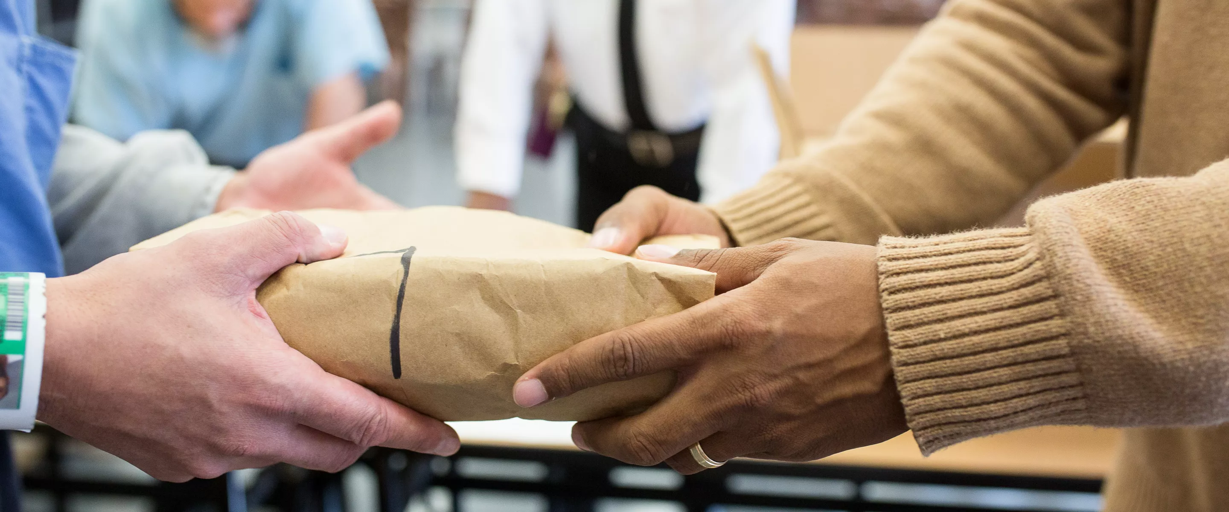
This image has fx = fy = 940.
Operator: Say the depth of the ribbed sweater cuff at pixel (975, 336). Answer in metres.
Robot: 0.398 meters
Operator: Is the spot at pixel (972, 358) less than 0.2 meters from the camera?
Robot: Nope
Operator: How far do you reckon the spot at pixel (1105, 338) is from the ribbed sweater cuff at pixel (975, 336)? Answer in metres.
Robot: 0.049 meters
